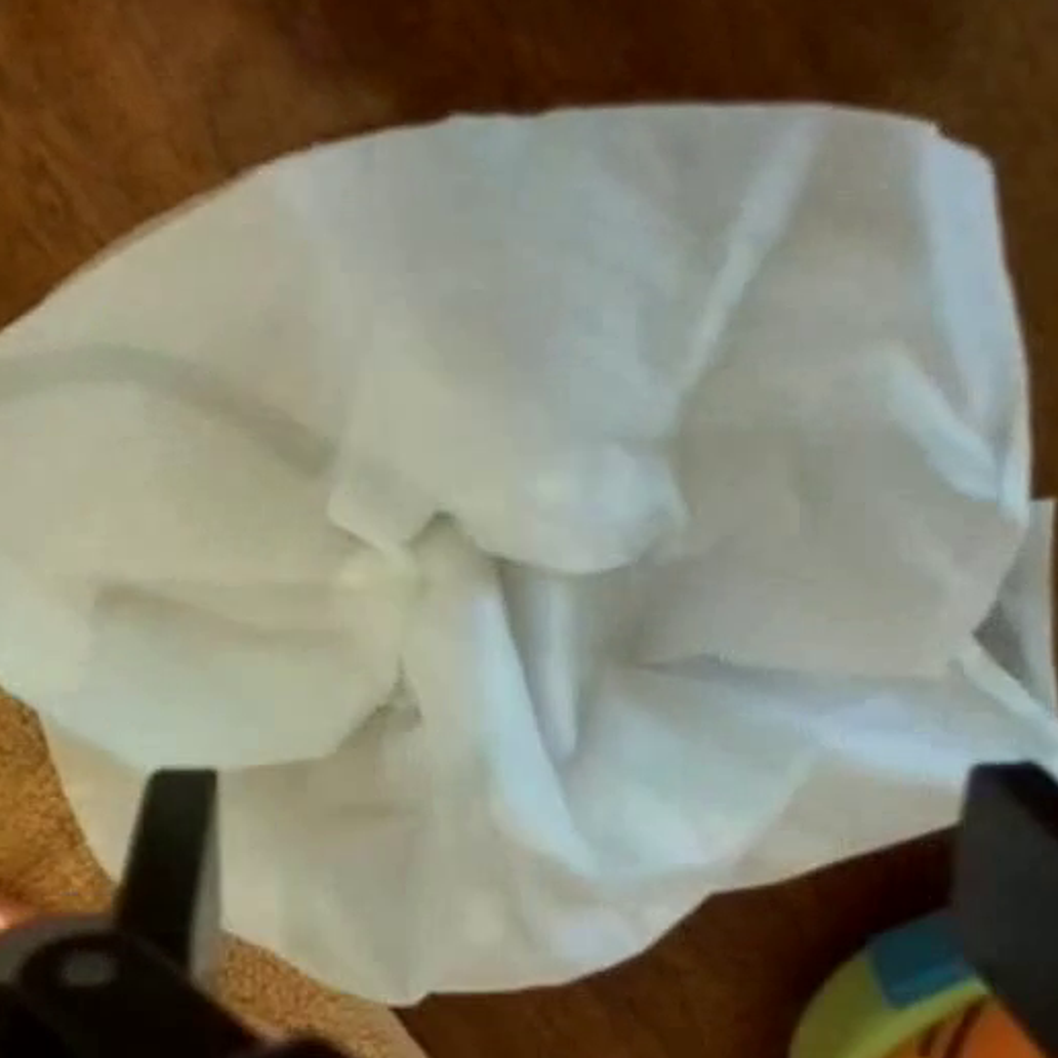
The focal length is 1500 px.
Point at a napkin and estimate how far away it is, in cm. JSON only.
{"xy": [466, 501], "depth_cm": 20.1}
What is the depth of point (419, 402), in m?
0.20
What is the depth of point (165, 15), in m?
0.21
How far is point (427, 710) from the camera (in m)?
0.21
